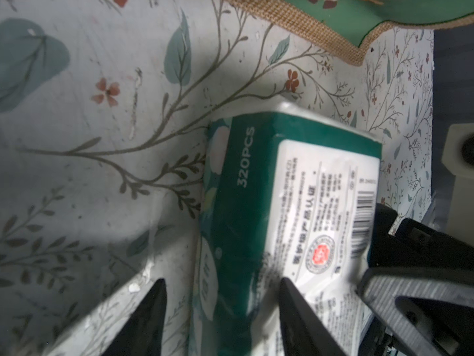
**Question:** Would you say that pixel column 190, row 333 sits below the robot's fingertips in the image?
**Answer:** Yes

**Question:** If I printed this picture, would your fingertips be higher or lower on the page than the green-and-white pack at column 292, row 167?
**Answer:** Lower

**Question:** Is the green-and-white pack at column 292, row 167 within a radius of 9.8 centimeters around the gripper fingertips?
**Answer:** Yes

